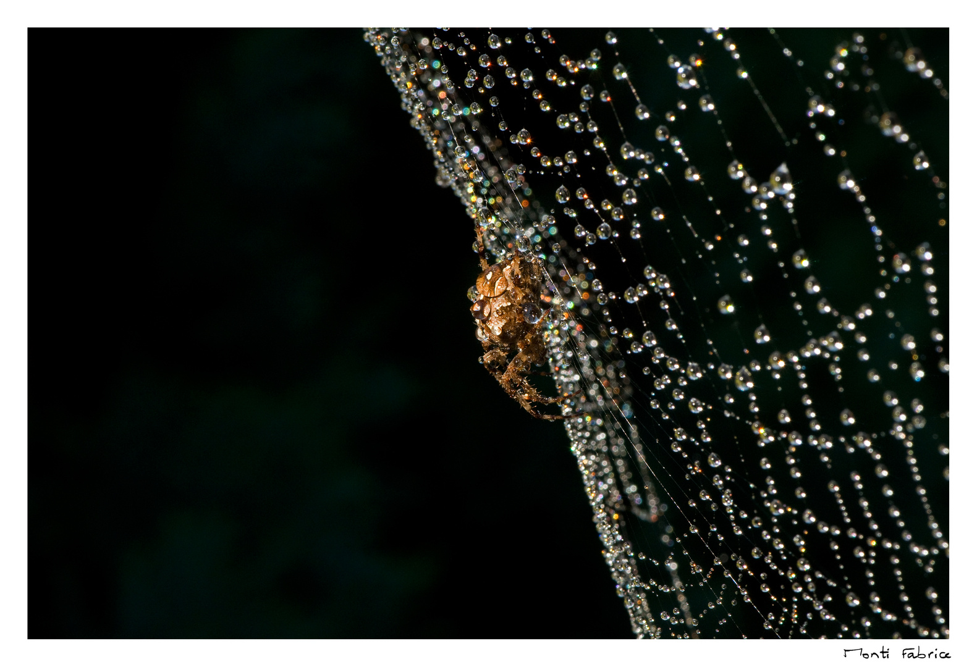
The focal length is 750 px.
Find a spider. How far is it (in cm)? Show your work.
Pixel: (513, 325)
Endpoints: (476, 223), (532, 415)
Apparent span = sqrt((532 - 476)^2 + (415 - 223)^2) = 200 px
Actual span: about 1.8 cm
Depth = focal length * actual span / apparent span = 750 * 1.8 / 200 = 6.8 cm
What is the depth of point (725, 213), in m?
0.088
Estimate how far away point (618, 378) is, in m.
0.075
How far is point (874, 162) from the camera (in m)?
0.081
